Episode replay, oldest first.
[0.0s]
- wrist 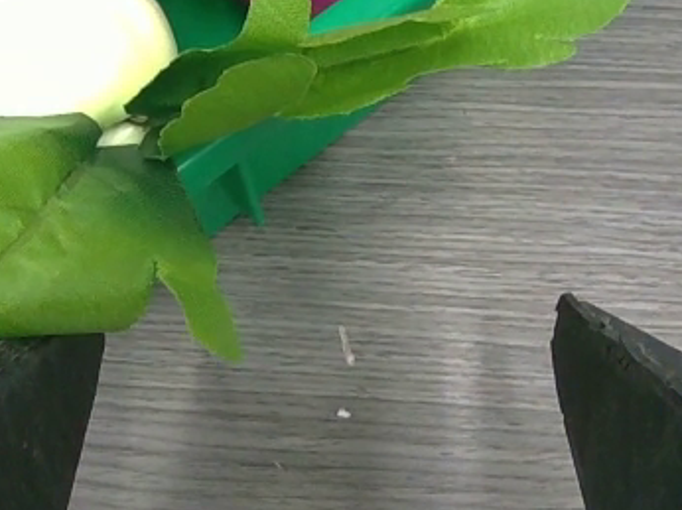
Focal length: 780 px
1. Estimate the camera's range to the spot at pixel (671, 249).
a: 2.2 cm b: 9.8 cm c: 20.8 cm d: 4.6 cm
c
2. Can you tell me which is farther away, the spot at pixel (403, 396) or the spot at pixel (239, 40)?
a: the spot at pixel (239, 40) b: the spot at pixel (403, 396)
b
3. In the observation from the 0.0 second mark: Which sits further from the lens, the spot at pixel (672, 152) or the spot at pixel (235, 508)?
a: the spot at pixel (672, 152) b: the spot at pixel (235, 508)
a
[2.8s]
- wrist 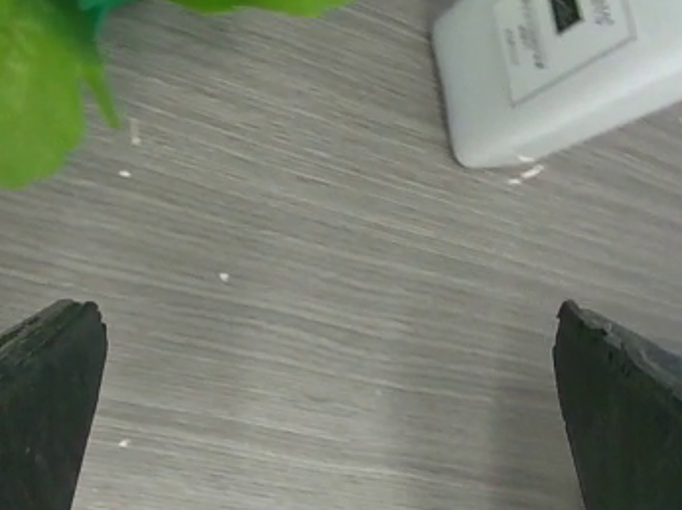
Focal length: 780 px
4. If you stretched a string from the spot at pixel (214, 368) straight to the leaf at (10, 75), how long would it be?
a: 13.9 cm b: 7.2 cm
a
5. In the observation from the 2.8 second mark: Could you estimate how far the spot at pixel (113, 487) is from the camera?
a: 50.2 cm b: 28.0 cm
b
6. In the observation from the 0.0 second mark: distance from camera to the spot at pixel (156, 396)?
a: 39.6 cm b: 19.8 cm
b
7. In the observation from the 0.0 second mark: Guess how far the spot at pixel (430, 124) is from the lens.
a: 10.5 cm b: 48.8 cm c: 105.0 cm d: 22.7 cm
d
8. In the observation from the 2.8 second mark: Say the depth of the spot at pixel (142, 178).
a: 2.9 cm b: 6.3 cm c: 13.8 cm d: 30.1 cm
d
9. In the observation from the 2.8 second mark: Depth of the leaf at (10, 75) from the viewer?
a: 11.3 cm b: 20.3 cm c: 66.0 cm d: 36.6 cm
b
